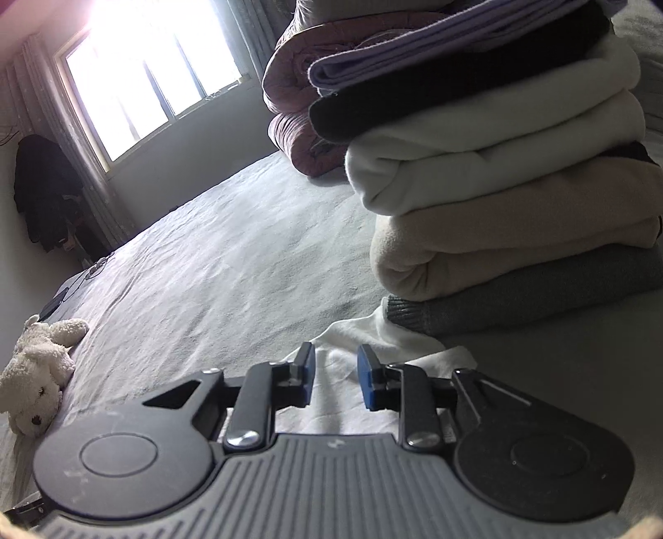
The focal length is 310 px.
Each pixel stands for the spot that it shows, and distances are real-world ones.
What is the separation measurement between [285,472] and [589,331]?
0.567 ft

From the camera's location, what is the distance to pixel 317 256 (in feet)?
1.04

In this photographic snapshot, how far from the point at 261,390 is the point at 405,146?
117 millimetres

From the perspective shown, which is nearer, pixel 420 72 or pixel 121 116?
pixel 420 72

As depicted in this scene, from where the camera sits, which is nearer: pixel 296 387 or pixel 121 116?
pixel 296 387

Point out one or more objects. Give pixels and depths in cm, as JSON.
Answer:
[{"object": "white garment", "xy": [414, 353], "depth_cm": 17.3}]

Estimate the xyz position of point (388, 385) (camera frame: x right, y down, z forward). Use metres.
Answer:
(0.017, 0.035, 0.093)

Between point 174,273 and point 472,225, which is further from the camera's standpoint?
point 174,273

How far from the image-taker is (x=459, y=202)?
139 mm

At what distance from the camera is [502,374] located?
0.14 m

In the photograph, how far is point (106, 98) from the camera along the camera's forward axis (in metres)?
1.67

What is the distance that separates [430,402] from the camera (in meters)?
0.07

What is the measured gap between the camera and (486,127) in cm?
11.2

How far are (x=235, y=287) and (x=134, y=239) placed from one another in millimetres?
1043

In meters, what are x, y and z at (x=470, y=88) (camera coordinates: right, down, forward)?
(0.058, -0.080, 0.105)

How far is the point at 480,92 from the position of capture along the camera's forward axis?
4.11 inches

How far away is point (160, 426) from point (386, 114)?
0.456ft

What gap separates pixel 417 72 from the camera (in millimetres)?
107
